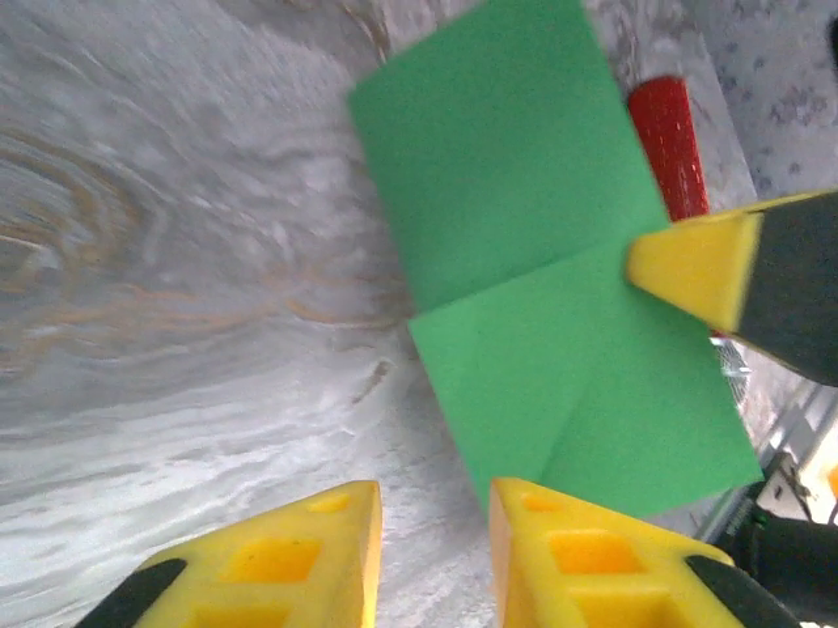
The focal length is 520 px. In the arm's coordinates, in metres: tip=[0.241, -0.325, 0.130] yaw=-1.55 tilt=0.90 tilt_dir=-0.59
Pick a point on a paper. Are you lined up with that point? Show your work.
Paper: pixel (578, 386)
Where the gripper would land if lowered vertically: (244, 476)
Gap right in the image ≈ 0.094 m
Gap up in the image ≈ 0.032 m
Image right, in the arm's axes = (cos(yaw), sin(yaw)) = (cos(-1.55), sin(-1.55)) = (0.021, -1.000)
Image up, in the arm's axes = (-sin(yaw), cos(yaw)) = (1.000, 0.021)
Move = gap right * image right + gap up * image up = 0.094 * (0.021, -1.000) + 0.032 * (1.000, 0.021) = (0.034, -0.093) m
New position = tip + move = (0.241, -0.325) + (0.034, -0.093) = (0.275, -0.418) m
Distance to move = sqrt(0.034^2 + (-0.093)^2) = 0.099 m
Lined up (within 0.02 m)? 0.099 >= 0.02, so no
